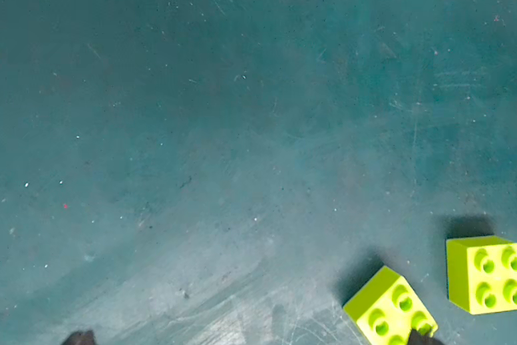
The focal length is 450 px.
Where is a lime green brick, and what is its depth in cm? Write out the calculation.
Pixel: (384, 310)
Opposite edges: (366, 338), (417, 297)
Size in the image = √((417 - 366)² + (338 - 297)²) = 65 px
Real size ≈ 3.1 cm
Distance from the camera = focal length × real size / size in the image = 450 × 3.1 / 65 = 21.5 cm
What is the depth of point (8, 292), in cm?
20.4
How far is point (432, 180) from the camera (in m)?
0.243
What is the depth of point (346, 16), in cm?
24.0
